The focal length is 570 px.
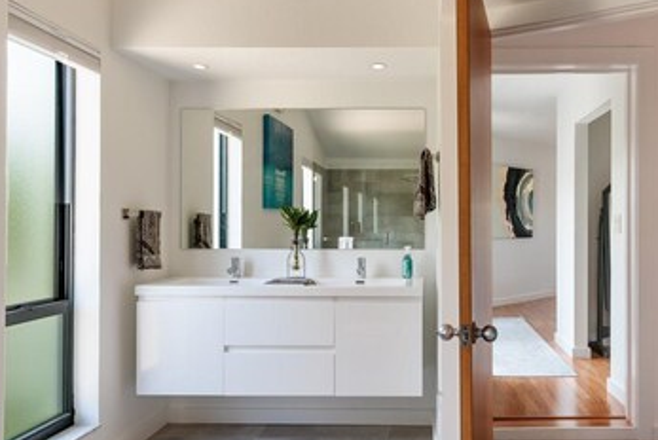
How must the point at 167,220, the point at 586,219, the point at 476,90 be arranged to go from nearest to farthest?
the point at 476,90 → the point at 167,220 → the point at 586,219

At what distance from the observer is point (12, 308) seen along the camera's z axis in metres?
2.58

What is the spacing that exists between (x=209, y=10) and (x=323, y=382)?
1.95 m

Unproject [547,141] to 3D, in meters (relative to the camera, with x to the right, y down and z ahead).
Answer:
(3.16, -1.14, 7.79)

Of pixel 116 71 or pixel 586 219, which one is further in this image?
pixel 586 219

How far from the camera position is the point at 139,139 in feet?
10.8

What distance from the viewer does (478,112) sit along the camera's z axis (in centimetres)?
185

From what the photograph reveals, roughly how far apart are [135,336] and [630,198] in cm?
288

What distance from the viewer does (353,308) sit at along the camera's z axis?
296 centimetres

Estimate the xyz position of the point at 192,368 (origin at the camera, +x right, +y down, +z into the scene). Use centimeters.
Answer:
(-68, 78, 310)

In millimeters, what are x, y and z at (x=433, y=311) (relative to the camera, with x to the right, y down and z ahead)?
(627, 543, 3277)

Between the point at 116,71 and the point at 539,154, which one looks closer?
the point at 116,71

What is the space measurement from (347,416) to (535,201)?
5690mm

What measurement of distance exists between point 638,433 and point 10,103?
136 inches

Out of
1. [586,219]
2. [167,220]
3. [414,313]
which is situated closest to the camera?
[414,313]

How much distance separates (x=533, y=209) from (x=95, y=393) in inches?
262

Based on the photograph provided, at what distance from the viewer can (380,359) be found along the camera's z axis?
115 inches

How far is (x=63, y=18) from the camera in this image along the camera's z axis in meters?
2.66

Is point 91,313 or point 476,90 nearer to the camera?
point 476,90

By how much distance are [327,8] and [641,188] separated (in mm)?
2018

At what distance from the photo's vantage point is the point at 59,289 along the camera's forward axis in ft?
9.47

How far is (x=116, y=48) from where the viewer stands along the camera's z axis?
3045 mm

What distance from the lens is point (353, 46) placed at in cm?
283
